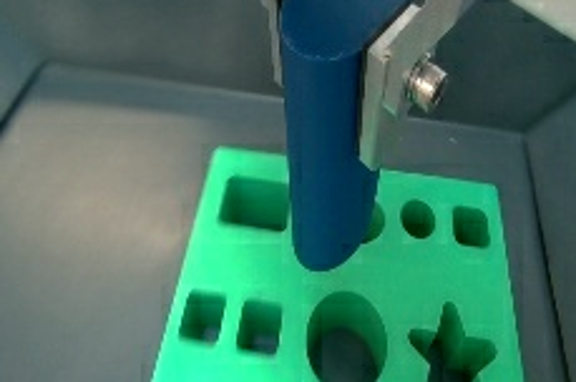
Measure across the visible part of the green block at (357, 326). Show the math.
Physical span: about 23.1 cm
Endpoints: (167, 326), (514, 326)
Span in the image = 514 - 167 = 347 px
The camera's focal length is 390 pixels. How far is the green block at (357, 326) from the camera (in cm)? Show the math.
Depth = focal length * physical span / span in the image = 390 * 23.1 / 347 = 26.0 cm
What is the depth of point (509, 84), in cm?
38.1
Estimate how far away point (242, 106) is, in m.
0.42
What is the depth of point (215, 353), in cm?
25.1
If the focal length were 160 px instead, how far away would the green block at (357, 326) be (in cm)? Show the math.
Depth = focal length * physical span / span in the image = 160 * 23.1 / 347 = 10.7 cm
